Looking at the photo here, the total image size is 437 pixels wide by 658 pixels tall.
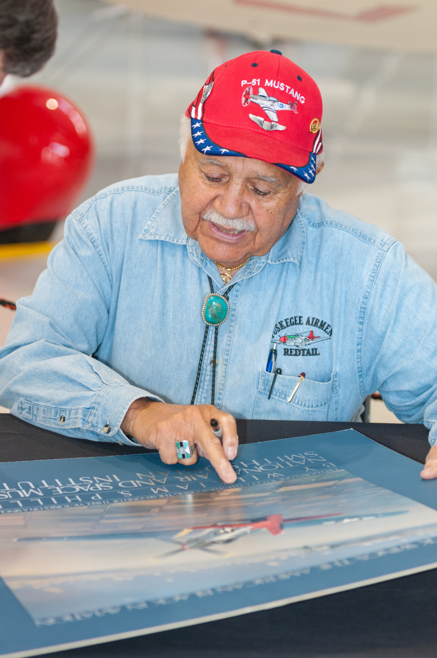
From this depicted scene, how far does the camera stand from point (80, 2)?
18.1 m

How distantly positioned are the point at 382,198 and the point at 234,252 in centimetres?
666

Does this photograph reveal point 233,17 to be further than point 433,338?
Yes

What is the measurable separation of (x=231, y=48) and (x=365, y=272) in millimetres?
16732

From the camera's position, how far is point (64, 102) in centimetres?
463

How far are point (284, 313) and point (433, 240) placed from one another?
196 inches

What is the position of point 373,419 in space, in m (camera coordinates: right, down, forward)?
(0.63, 0.37, 2.82)

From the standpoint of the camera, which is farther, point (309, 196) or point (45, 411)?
point (309, 196)

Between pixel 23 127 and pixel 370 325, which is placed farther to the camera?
pixel 23 127

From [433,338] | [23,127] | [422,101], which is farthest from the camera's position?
[422,101]

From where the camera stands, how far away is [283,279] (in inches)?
53.7

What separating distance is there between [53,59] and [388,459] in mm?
14414

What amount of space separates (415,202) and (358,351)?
6735 millimetres

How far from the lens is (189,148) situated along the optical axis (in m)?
1.21

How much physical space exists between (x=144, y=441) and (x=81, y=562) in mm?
329

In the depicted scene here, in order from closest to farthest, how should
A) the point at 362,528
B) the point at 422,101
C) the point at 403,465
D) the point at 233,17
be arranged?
the point at 362,528, the point at 403,465, the point at 233,17, the point at 422,101

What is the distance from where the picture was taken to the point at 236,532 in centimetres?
77

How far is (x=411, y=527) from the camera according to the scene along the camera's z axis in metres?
0.80

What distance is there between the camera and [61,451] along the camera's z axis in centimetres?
101

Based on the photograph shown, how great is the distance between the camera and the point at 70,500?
83 cm

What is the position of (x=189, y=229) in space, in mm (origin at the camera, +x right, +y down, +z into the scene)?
(-52, -180, 1271)

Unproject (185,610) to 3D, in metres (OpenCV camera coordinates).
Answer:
(-0.03, 0.25, 0.62)

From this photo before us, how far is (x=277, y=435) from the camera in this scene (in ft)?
3.59
